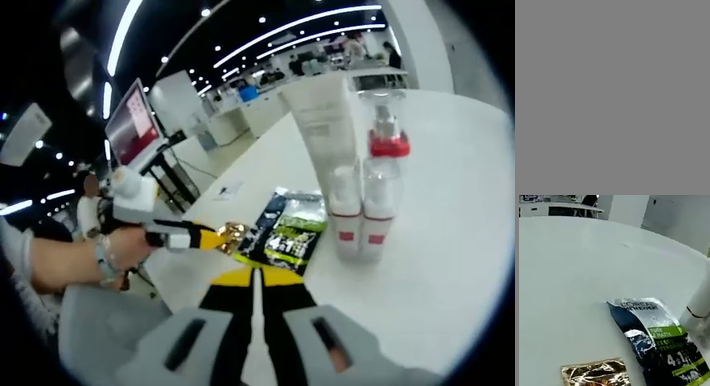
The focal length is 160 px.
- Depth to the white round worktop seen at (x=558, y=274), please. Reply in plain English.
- It's about 25.6 cm away.
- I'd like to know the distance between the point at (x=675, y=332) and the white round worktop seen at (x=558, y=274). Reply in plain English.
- I get 20.9 cm.
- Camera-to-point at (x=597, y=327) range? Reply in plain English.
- Around 17.9 cm.
